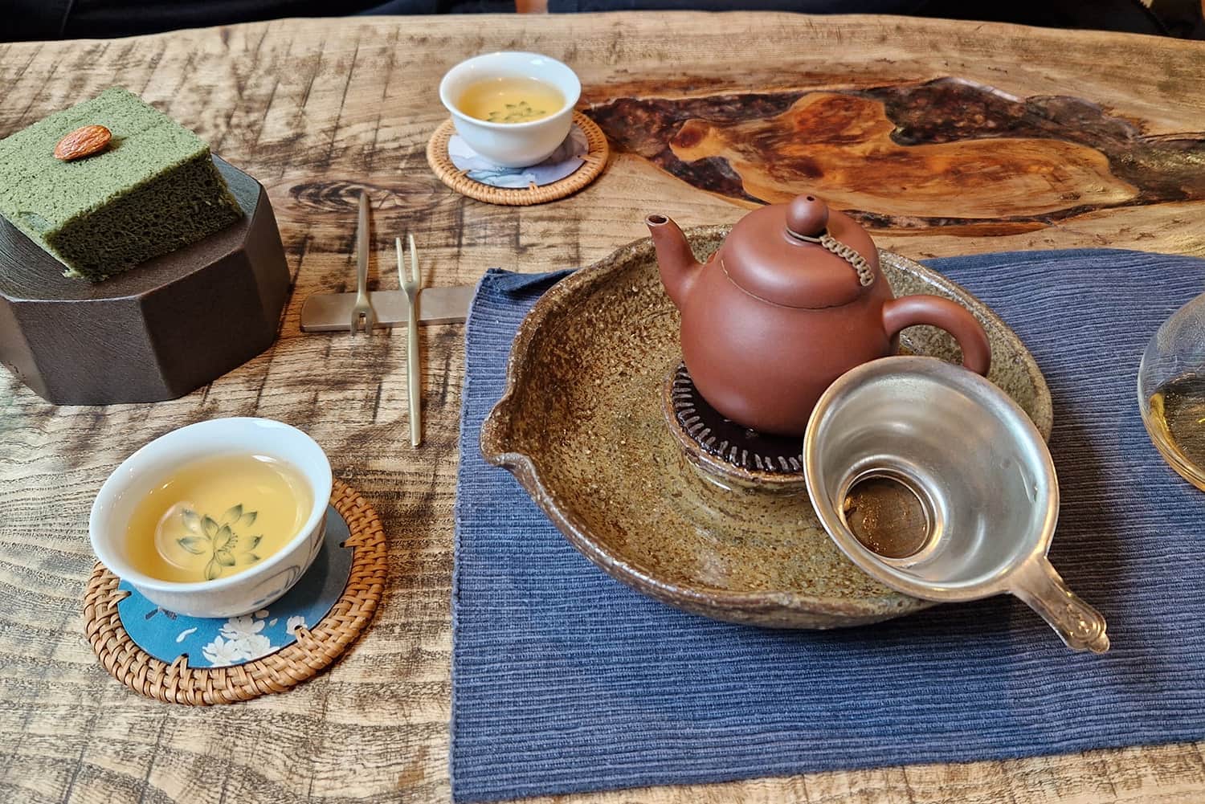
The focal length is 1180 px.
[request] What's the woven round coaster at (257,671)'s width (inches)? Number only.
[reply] 3.7
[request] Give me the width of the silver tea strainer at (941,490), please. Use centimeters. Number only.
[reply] 7.3
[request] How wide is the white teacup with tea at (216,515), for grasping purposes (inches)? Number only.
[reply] 3.2
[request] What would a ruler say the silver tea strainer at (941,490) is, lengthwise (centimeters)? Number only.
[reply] 12.3
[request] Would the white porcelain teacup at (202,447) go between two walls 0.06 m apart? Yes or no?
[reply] No
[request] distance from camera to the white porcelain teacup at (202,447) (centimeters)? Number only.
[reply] 39.7
